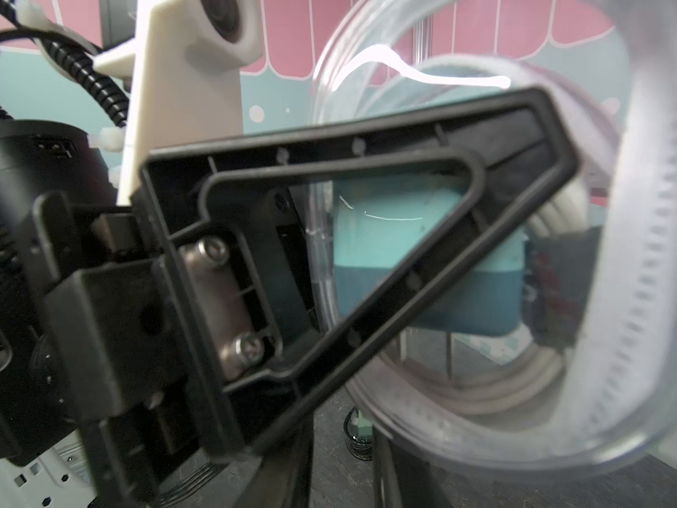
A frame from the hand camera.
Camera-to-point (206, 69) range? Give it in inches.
3.7 inches
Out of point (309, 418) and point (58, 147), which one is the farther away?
point (58, 147)
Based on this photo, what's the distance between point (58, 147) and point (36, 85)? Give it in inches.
18.7 inches
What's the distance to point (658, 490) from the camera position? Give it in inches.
16.8 inches
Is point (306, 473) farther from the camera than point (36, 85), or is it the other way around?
point (36, 85)
